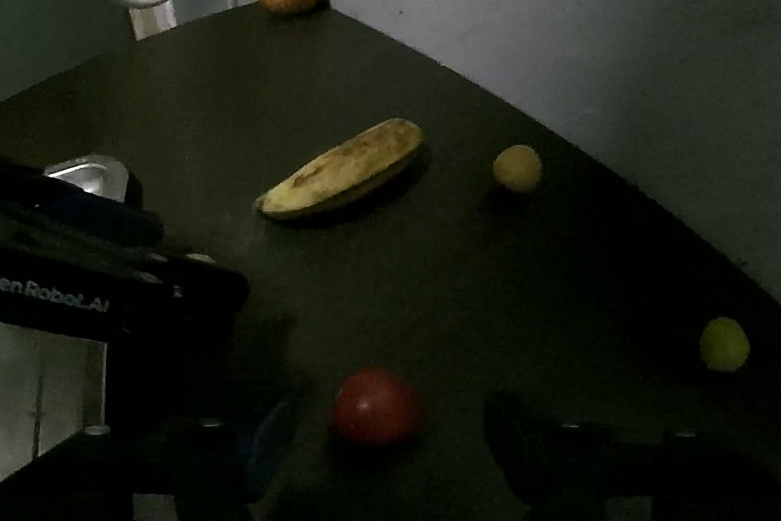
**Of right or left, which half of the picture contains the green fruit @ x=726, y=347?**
Right.

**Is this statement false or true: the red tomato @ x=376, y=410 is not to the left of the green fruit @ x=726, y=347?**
False.

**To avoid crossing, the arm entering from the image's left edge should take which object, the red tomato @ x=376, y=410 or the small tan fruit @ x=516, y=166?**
The red tomato.

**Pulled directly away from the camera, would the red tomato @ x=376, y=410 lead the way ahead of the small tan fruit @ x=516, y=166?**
No.

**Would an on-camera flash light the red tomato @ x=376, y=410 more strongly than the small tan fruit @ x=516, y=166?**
Yes.

